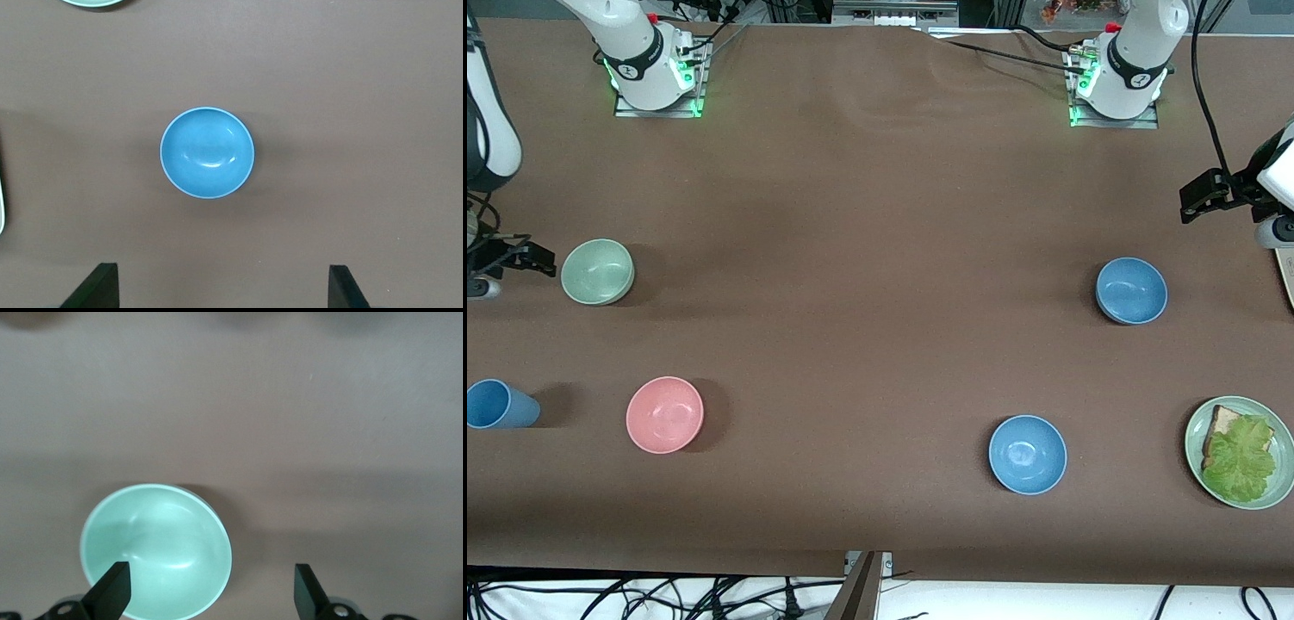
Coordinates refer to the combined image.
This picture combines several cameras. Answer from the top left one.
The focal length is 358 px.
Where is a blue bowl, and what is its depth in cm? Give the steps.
Location: (207, 152)
Edge pixels: (160, 153), (254, 153)
Apparent size = 254 - 160 = 94 px
Physical size ~ 13.7 cm
Distance = focal length * physical size / apparent size = 358 * 13.7 / 94 = 52.2 cm
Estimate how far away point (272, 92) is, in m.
0.54
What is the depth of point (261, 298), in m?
0.62
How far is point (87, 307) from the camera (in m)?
0.12
